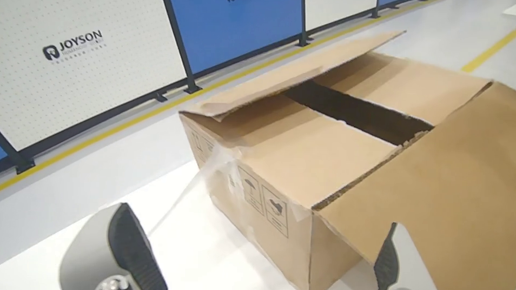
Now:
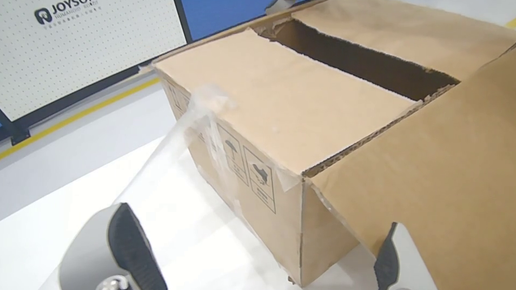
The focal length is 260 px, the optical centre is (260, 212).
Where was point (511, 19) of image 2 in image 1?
[489, 46]
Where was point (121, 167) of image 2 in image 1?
[138, 197]
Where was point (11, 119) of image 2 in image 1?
[16, 149]
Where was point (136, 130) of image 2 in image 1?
[139, 158]
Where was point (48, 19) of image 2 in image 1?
[56, 56]
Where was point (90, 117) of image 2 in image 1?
[94, 146]
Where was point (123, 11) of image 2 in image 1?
[126, 48]
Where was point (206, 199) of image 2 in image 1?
[218, 225]
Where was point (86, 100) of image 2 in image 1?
[90, 130]
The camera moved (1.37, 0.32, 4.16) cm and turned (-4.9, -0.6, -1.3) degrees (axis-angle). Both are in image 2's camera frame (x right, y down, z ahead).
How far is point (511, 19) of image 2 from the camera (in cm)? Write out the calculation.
Match in image 1: (489, 46)
Lens distortion: too large to triangulate
Estimated depth ≈ 232.9 cm
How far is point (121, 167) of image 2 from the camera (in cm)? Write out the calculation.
Match in image 1: (138, 197)
Lens distortion: small
Corrected for the turn = (138, 197) rotated by (4.9, 0.6, 1.3) degrees = (141, 172)
Shift in x = 141 − 121 = 20 px
Pixels from centre = 141 − 260 = -119 px
Depth = (focal length × move right − pixels from centre × move ahead) ÷ shift = (260 × 1.37 − (-119) × 4.16) ÷ 20 = (356.2 − (-495.04)) ÷ 20 = 851.24 ÷ 20 = 42.6 cm
